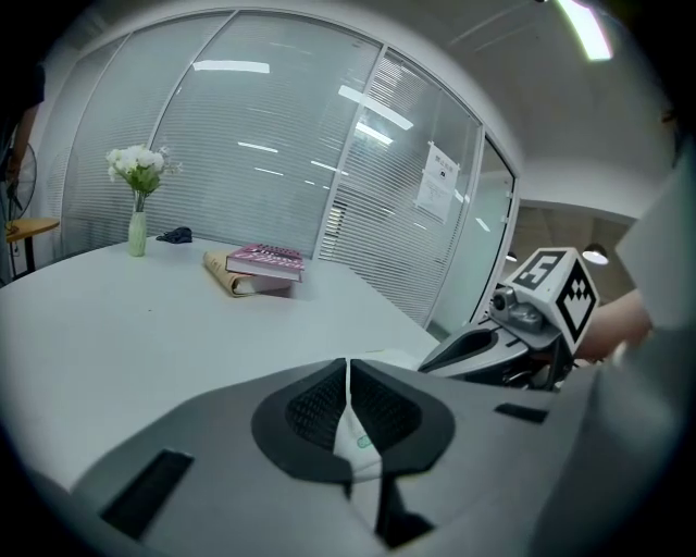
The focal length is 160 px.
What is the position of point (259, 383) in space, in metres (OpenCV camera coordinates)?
(-0.042, 0.049, 0.064)

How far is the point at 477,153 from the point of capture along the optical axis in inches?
40.06

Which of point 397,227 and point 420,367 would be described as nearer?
point 420,367

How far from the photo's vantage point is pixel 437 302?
1.34 m

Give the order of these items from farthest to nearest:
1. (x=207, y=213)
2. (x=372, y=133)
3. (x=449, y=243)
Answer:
(x=449, y=243), (x=372, y=133), (x=207, y=213)

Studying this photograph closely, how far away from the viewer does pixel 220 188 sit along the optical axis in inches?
24.43

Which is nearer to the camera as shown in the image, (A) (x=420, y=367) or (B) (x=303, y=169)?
(A) (x=420, y=367)

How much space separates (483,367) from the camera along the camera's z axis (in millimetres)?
103

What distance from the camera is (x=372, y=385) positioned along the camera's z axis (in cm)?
7.9

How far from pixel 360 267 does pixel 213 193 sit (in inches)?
35.23

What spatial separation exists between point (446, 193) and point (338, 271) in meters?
1.01

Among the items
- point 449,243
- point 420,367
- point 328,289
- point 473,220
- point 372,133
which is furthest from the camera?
point 473,220

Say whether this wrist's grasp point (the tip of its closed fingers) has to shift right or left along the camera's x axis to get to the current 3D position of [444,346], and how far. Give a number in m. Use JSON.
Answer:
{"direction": "right", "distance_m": 0.102}

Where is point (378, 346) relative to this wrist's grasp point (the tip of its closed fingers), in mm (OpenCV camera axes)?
(47, 68, 170)

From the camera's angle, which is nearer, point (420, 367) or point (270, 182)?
point (420, 367)

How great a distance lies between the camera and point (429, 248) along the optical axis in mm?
1129

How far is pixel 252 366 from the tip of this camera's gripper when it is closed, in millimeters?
145

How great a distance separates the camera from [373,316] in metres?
0.40

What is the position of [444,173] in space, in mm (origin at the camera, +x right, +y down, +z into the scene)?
(693, -764, 969)

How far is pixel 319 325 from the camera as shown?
0.969 feet

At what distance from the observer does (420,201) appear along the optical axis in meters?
0.98

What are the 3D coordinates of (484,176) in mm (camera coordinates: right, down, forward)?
(1363, -1026, 1205)

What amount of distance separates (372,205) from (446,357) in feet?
2.95

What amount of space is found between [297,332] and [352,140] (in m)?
0.97

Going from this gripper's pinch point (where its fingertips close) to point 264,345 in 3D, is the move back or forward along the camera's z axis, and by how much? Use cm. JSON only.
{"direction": "forward", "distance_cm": 9.6}

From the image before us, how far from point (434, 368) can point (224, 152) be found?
1.07 meters

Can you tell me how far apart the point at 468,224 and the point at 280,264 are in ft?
4.93
